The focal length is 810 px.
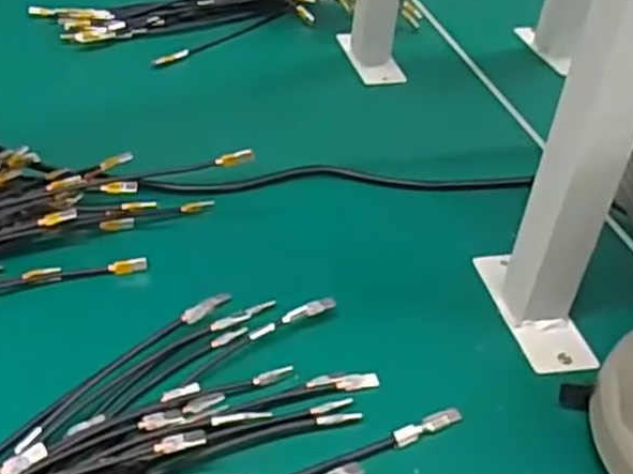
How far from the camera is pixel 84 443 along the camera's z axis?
0.411m

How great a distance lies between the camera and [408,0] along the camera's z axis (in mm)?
830

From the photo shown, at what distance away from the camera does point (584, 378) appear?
474mm

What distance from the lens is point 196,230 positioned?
1.821 feet

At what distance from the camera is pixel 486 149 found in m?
0.639

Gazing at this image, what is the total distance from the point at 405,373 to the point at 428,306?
0.058 m

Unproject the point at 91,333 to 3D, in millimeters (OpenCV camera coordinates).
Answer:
(-142, 61, 503)

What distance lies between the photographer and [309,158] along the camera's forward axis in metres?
0.628

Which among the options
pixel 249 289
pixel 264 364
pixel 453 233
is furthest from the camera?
pixel 453 233

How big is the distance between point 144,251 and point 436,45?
15.36 inches

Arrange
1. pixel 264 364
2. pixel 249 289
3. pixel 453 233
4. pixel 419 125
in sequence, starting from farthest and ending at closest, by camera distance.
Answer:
pixel 419 125
pixel 453 233
pixel 249 289
pixel 264 364

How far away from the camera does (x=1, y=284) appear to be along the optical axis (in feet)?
1.649

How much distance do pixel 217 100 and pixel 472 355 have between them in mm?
337

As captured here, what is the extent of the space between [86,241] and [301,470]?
0.227 meters

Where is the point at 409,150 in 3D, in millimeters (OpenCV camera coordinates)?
(71, -68, 643)

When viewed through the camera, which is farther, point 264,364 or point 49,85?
point 49,85

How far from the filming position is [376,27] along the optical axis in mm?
732

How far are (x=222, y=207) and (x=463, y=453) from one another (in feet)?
0.771

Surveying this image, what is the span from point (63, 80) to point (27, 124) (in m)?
0.089

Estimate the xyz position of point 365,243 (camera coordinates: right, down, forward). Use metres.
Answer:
(0.032, 0.004, 0.548)

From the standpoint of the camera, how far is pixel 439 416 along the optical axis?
0.451 m

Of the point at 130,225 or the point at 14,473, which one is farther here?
the point at 130,225

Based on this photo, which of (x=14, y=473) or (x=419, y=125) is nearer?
(x=14, y=473)
